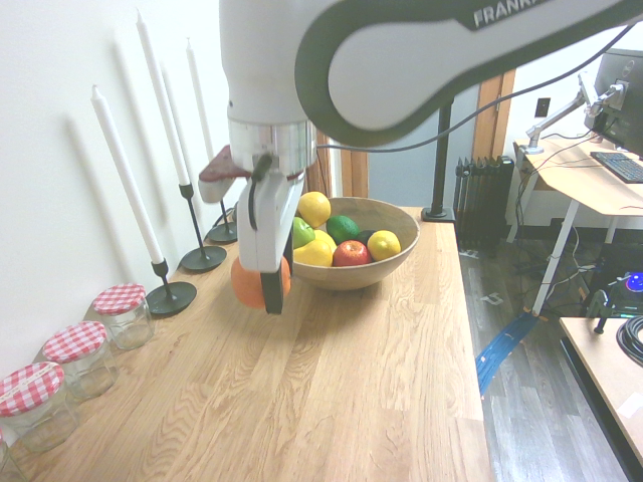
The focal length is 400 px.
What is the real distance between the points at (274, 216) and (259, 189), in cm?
2.7
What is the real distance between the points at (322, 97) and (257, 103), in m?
0.105
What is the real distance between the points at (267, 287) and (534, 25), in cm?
34.0
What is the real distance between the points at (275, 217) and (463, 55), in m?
0.189
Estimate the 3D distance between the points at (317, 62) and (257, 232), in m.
0.153
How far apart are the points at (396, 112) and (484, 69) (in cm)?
6.3
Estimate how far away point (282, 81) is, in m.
0.342
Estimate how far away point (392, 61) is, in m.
0.247
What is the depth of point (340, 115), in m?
0.268
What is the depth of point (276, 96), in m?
0.348
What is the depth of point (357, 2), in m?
0.245
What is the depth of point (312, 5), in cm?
32.7
